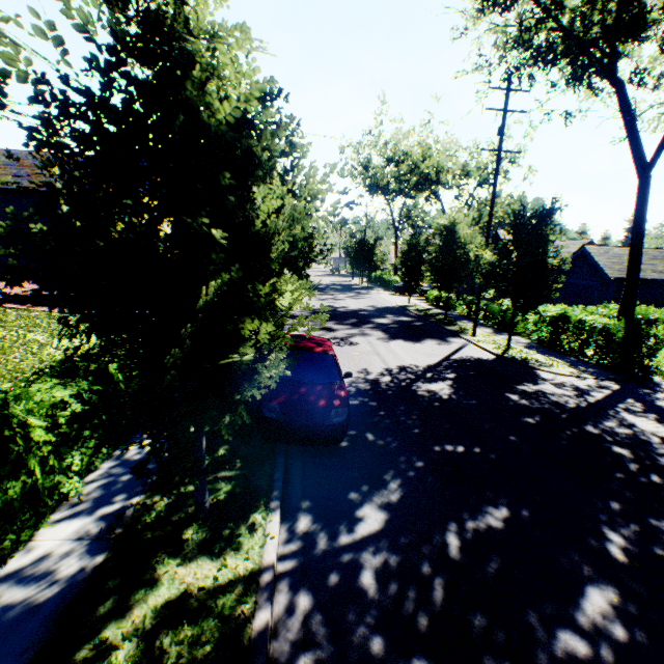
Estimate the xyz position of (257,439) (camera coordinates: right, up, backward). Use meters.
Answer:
(-1.54, -2.23, -6.89)

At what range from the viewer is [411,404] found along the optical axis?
30.1 ft

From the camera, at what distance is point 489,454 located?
6.89 m

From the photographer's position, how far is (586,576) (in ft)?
14.0

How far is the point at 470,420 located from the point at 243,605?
6548mm

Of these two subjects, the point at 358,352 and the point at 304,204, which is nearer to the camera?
the point at 304,204

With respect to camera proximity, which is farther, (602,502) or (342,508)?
(602,502)

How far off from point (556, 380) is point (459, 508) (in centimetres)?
871

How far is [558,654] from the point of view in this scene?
133 inches

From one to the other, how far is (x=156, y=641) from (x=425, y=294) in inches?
1355

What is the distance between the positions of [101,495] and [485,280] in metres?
15.0

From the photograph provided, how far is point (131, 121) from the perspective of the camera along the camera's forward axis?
321cm

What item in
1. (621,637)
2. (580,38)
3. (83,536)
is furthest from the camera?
(580,38)

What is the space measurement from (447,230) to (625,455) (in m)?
16.6

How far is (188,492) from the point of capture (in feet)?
17.3

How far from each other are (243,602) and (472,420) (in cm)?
657

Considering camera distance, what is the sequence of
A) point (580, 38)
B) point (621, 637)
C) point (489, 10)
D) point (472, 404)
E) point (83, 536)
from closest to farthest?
point (621, 637)
point (83, 536)
point (472, 404)
point (580, 38)
point (489, 10)

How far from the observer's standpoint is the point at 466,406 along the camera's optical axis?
30.2 ft

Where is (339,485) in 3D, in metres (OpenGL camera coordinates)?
(0.14, -2.67, -5.79)

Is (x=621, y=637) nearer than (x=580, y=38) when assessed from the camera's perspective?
Yes

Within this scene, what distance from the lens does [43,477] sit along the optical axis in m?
4.56

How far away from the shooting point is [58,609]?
3.50 meters

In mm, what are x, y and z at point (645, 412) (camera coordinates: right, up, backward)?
(8737, -2238, -9242)
